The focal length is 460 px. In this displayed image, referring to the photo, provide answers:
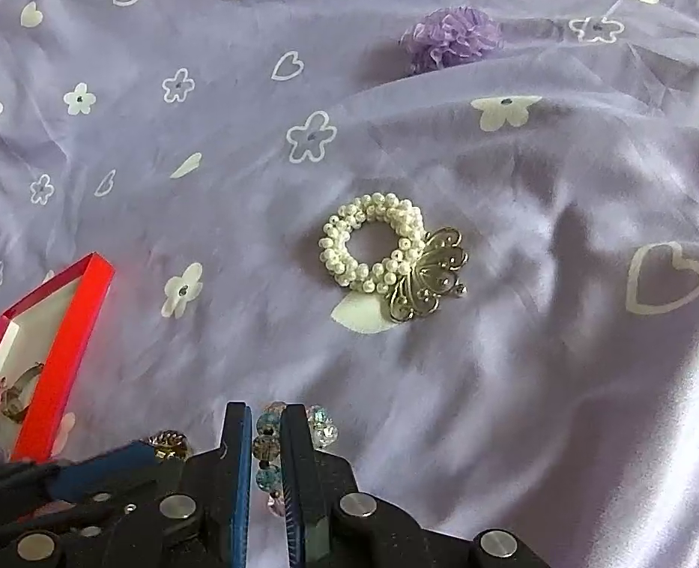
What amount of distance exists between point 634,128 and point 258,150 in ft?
0.894

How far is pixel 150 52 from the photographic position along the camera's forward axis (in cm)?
46.6

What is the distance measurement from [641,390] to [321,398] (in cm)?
13.3

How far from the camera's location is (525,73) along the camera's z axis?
263mm

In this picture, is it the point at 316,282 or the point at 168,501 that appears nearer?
the point at 168,501

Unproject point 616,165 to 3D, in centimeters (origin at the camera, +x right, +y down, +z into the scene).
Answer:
(13.0, -5.6, 18.9)

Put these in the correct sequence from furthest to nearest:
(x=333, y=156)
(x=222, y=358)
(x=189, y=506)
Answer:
(x=333, y=156) → (x=222, y=358) → (x=189, y=506)

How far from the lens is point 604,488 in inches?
4.43

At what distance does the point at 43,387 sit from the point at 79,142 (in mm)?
363

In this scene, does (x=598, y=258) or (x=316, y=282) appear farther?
(x=316, y=282)

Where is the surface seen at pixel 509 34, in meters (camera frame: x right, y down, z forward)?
(0.131, -0.188, 0.304)

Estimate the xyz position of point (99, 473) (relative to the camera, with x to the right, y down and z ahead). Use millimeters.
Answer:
(-113, 89, 177)

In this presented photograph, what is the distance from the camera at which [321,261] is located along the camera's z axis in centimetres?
25.3

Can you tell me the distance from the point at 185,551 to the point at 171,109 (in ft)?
1.656

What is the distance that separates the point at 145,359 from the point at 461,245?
0.682ft

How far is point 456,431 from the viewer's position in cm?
16.0

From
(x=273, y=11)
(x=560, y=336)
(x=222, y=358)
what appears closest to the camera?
(x=560, y=336)

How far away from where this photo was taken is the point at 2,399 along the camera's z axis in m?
0.352

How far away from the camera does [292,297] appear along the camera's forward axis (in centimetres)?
24.7

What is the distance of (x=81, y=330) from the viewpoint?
330 millimetres

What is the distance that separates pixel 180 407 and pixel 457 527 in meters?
0.164

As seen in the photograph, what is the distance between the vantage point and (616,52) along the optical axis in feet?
0.795

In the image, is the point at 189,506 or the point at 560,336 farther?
the point at 560,336
